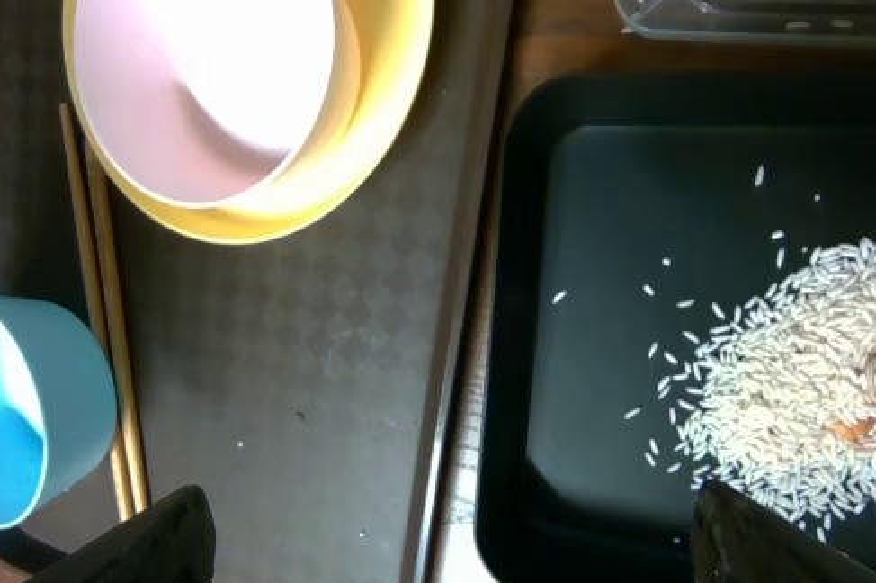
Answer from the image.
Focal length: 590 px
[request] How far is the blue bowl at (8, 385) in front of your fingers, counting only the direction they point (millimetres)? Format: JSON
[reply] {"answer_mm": 219}
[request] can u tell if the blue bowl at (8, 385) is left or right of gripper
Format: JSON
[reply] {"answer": "left"}
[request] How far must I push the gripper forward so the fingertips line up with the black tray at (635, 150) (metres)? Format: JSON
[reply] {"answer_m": 0.154}
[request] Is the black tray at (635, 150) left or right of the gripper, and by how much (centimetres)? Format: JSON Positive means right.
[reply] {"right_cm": 7.2}
